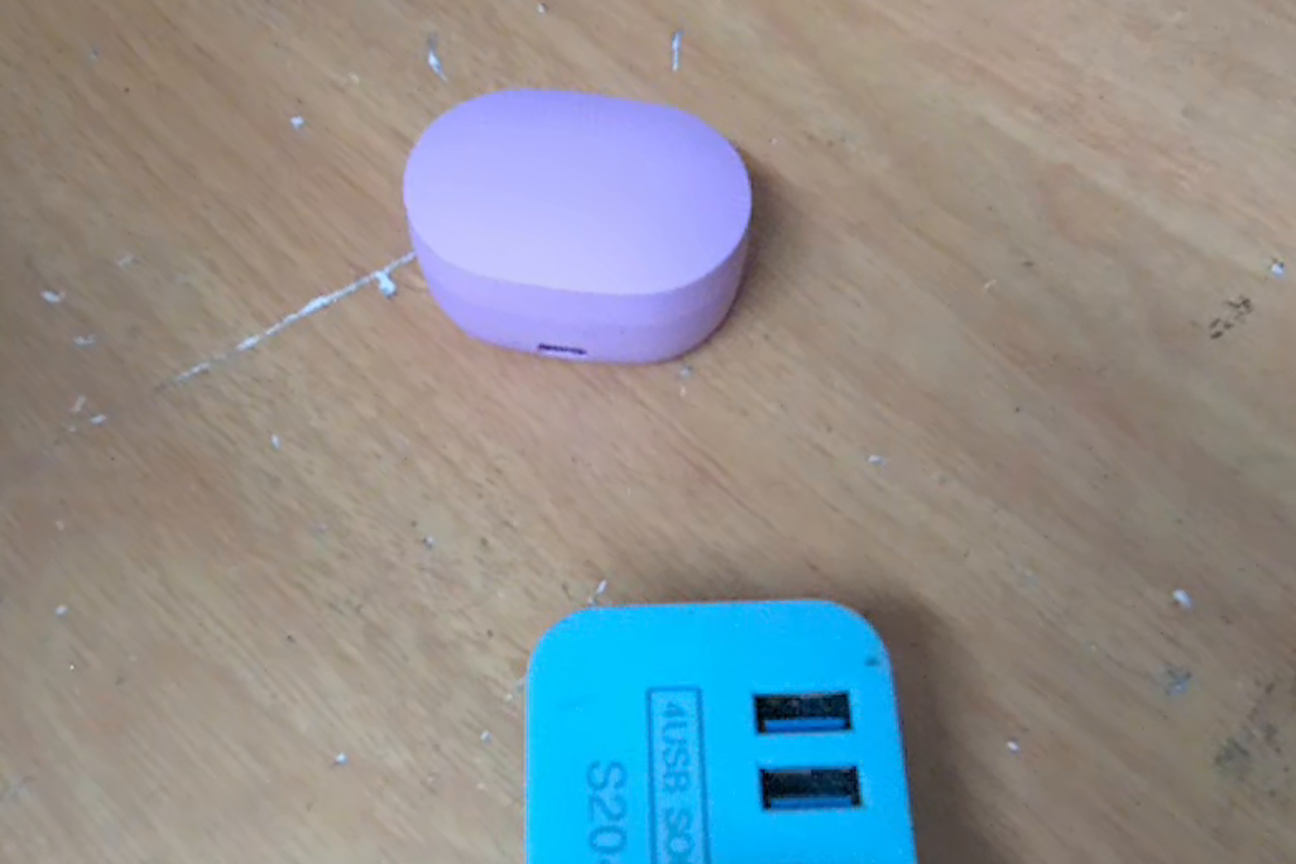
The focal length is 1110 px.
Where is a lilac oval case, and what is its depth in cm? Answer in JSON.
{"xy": [583, 204], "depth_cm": 18.6}
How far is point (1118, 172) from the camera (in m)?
0.225
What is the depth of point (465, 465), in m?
0.194
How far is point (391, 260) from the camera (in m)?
0.213
